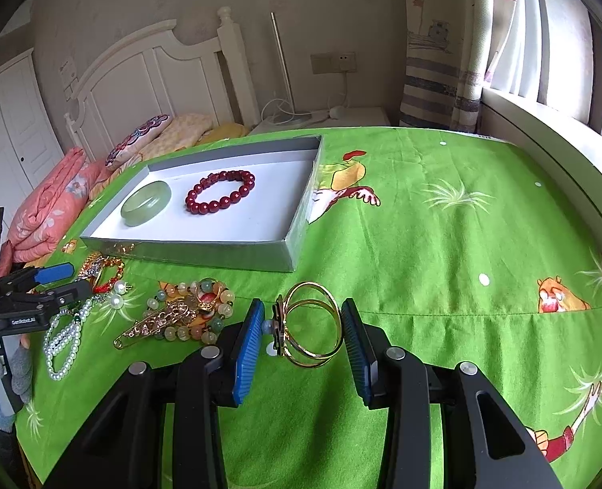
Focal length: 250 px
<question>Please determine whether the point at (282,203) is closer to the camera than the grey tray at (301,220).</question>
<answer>no</answer>
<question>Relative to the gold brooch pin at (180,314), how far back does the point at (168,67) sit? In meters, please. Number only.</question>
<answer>0.655</answer>
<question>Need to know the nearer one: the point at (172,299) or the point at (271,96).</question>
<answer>point at (172,299)</answer>
